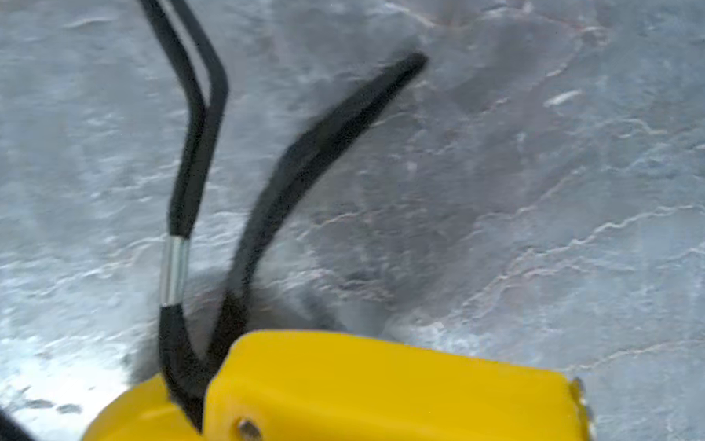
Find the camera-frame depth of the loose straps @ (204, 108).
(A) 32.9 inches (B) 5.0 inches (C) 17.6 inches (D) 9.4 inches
(B)
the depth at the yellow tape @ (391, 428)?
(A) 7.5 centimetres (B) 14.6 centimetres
(A)
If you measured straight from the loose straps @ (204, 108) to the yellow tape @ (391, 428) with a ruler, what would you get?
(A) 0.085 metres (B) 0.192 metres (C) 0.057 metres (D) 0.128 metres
(A)
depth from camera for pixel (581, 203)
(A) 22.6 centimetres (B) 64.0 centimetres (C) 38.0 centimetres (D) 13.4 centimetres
(D)
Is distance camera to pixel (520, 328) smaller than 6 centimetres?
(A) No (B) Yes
(A)
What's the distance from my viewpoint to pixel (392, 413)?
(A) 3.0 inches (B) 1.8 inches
(A)
